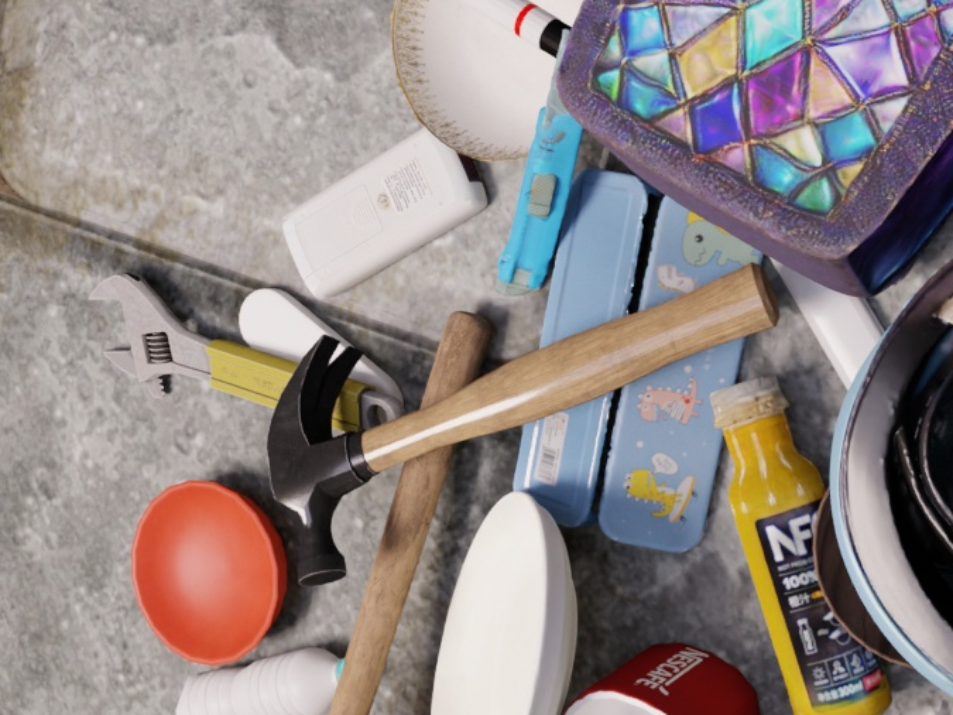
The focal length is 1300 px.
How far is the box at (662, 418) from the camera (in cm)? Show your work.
Opposite edges: (636, 178), (561, 525)
True span ~ 20.1 cm
Span in the image = sqrt((636 - 561)**2 + (525 - 178)**2) = 355 px
Depth = focal length * true span / span in the image = 1300 * 20.1 / 355 = 73.6 cm
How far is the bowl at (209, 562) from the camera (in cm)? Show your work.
Opposite edges: (209, 481), (209, 666)
True span ~ 12.3 cm
Span in the image = 666 - 481 = 185 px
Depth = focal length * true span / span in the image = 1300 * 12.3 / 185 = 86.4 cm
